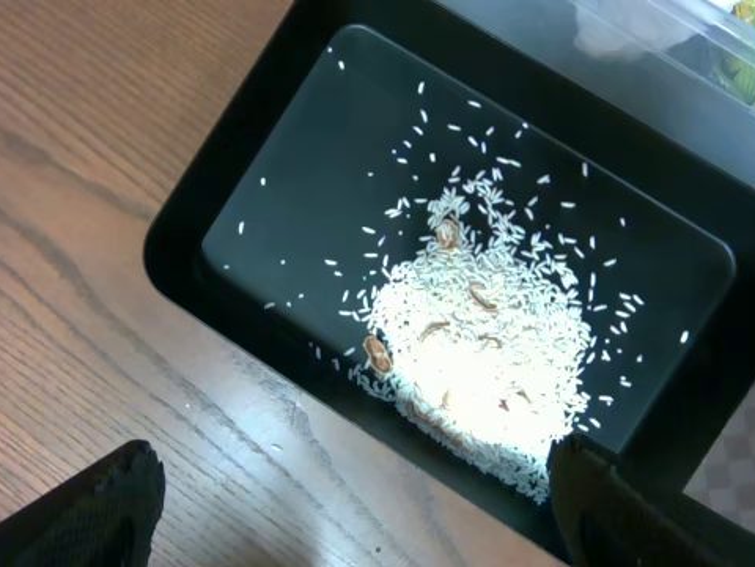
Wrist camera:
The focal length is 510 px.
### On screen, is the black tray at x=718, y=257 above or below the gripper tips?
Above

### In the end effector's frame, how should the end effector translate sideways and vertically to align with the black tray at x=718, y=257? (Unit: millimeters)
Right: 192 millimeters / down: 31 millimeters

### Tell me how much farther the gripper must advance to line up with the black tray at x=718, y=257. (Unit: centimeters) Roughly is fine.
17 centimeters

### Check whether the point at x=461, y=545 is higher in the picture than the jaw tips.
No

